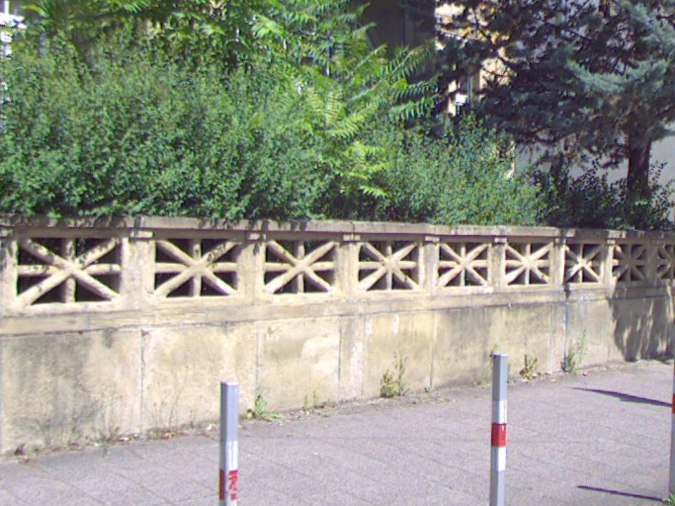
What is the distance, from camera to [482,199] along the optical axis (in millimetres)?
9181

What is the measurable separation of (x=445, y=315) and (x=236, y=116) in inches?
100

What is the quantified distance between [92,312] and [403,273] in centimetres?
282

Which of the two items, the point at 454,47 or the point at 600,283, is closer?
the point at 600,283

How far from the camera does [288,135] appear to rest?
715 centimetres

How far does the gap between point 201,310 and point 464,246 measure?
286 cm

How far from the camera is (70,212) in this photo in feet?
19.9

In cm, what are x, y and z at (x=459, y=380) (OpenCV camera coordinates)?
(107, 107, 849)

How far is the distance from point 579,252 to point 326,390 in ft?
11.7

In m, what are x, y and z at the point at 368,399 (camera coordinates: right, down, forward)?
(0.25, 1.10, 7.66)

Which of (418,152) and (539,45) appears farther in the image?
(539,45)

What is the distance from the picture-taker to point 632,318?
10418 millimetres

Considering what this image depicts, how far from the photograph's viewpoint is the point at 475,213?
931 cm

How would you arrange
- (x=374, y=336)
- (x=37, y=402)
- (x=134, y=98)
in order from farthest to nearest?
(x=374, y=336) > (x=134, y=98) > (x=37, y=402)

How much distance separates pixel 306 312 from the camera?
734 cm

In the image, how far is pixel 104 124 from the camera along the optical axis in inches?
248

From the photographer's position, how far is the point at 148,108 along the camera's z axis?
690cm

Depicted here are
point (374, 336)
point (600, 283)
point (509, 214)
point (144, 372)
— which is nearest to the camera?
point (144, 372)

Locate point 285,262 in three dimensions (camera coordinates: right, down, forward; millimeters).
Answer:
(-373, 66, 7246)

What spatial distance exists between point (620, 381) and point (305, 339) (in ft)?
10.8

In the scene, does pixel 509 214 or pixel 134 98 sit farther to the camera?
pixel 509 214

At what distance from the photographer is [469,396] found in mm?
8068

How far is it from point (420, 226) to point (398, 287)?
1.75ft
